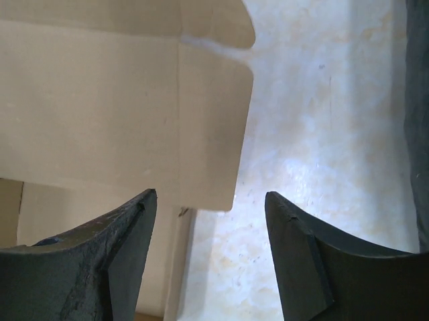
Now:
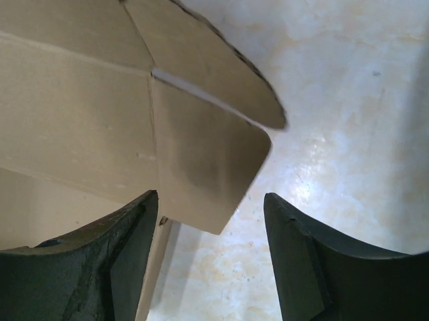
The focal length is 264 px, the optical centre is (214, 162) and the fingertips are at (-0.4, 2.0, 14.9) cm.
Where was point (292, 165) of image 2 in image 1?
[274, 147]
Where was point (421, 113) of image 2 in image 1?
[362, 90]
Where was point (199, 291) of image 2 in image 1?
[211, 283]
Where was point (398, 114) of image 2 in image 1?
[345, 94]
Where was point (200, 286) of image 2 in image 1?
[212, 277]
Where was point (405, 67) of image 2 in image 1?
[340, 59]
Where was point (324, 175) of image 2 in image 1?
[300, 151]
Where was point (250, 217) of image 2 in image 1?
[246, 200]
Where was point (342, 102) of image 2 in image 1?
[302, 91]
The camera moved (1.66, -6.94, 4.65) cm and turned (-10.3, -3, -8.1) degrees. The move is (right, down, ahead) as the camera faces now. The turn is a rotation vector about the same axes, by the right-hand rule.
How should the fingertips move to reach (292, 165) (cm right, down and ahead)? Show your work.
Match in image 1: (274, 147)
Lens distortion: small
Without the rotation = (274, 147) rotated by (10.3, 3, 8.1) degrees = (295, 108)
Parallax in y = 108 - 165 = -57 px
Pixels from centre = 108 - 162 = -54 px
Depth = (focal length · move down - pixels from centre · move ahead) / parallax = (264 · (-6.94) - (-54) · 4.65) / (-57) = (-1832.16 - (-251.1)) / (-57) = -1581.06 / (-57) = 27.7 cm
Right of the camera = (x - centre x) · depth / focal length = (292 - 214) · 27.7 / 264 = 8.2 cm
Down from the camera = (y - centre y) · depth / focal length = (165 - 162) · 27.7 / 264 = 0.3 cm
From the fingertips = (right, down, depth) - fingertips = (8.2, 0.3, 27.7) - (-0.4, 2.0, 14.9) = (8.6, -1.7, 12.8) cm
Would the fingertips close on that exact spot? no
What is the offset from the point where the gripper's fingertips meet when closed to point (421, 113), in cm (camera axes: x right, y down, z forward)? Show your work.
Match in image 1: (362, 90)
Lens distortion: small
Without the rotation = (362, 90) rotated by (10.3, 3, 8.1) degrees = (404, 58)
Parallax in y = 58 - 113 = -55 px
Pixels from centre = 58 - 162 = -104 px
Depth = (focal length · move down - pixels from centre · move ahead) / parallax = (264 · (-6.94) - (-104) · 4.65) / (-55) = (-1832.16 - (-483.6)) / (-55) = -1348.56 / (-55) = 24.5 cm
Right of the camera ≈ 19.6 cm
Down from the camera ≈ -4.7 cm
From the fingertips = (right, down, depth) - fingertips = (19.6, -4.7, 24.5) - (-0.4, 2.0, 14.9) = (20.0, -6.7, 9.6) cm
Would the fingertips close on that exact spot? no
